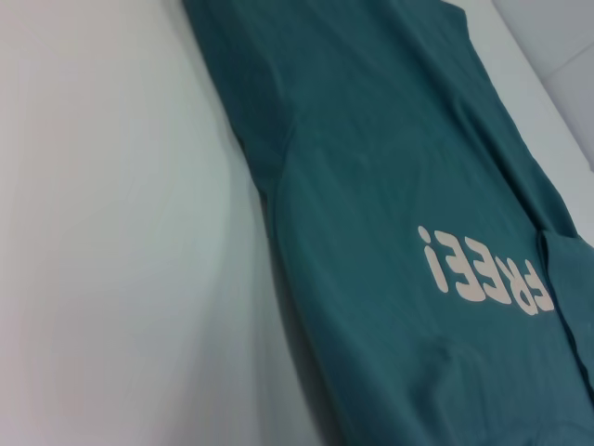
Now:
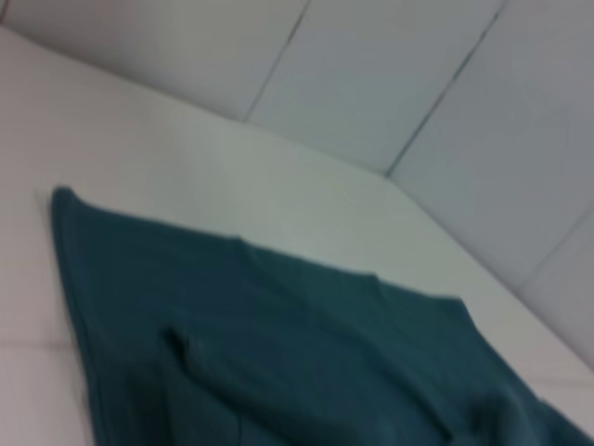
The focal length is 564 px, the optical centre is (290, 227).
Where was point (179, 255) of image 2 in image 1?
out of view
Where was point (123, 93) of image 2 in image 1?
out of view
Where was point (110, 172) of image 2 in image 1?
out of view
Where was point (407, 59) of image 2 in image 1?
out of view
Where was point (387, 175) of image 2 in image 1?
out of view
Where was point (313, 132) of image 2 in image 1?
out of view
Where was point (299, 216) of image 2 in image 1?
out of view
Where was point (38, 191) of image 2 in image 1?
out of view
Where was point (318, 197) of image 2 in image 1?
out of view
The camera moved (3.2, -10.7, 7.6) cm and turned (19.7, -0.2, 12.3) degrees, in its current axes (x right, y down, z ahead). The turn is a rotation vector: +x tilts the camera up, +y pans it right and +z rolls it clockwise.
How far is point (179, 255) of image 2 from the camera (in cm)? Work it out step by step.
Same point in image 1: out of view, so can't triangulate
Depth by eye: about 48.6 cm
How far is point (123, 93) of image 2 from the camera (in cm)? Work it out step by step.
Same point in image 1: out of view, so can't triangulate
Depth by eye: about 77.4 cm
